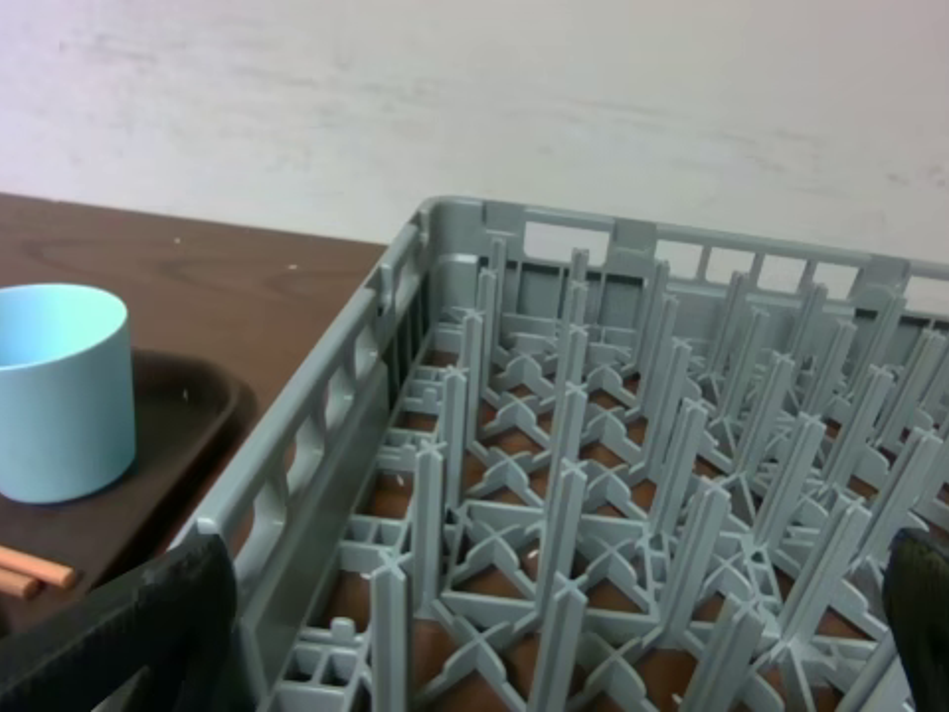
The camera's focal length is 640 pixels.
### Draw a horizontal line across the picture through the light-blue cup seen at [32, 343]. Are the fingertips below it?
yes

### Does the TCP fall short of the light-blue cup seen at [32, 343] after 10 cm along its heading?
yes

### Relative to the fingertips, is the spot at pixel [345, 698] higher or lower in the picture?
lower

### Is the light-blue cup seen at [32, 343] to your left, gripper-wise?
yes

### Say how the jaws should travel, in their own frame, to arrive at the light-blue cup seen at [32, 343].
left by 25.3 cm; down by 5.1 cm; forward by 20.4 cm

